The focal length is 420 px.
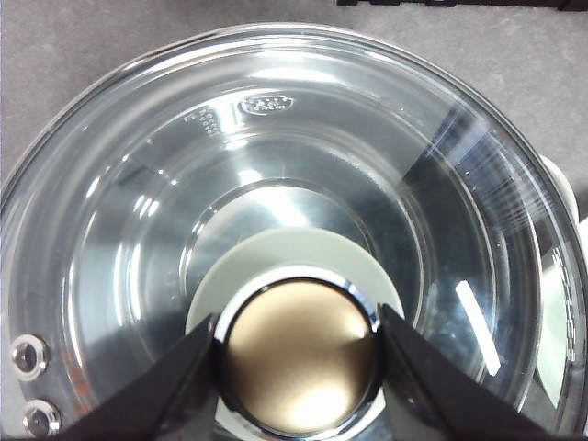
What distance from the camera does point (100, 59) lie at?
1.060 feet

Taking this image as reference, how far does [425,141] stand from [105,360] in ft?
0.645

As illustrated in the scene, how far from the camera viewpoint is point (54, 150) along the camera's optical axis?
0.176 meters

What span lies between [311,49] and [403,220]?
0.141m

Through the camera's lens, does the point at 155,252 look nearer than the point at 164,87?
No

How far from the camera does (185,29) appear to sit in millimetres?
329

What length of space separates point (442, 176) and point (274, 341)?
0.508ft

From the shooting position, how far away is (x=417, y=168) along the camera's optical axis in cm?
23.9

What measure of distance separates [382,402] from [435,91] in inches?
5.59

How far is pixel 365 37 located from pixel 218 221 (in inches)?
6.31

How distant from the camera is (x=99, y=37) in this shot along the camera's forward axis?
32.4 cm

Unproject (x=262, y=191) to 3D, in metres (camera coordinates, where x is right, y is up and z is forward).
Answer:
(-0.031, 0.020, 0.293)

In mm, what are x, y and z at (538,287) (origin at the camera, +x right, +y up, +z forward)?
(108, -31, 195)

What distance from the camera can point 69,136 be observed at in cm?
17.7

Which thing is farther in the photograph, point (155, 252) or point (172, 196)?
point (155, 252)

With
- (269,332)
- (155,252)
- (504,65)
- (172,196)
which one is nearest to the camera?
(269,332)

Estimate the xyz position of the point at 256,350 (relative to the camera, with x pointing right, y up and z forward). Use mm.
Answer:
(-12, -33, 106)

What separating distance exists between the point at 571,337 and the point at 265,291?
0.142 meters

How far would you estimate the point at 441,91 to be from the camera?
0.194 m

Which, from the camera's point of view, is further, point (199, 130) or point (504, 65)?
point (504, 65)

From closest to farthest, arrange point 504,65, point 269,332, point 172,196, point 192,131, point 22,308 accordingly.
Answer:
point 269,332
point 22,308
point 192,131
point 172,196
point 504,65

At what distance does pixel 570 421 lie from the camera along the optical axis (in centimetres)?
16.3

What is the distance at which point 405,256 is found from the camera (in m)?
0.288
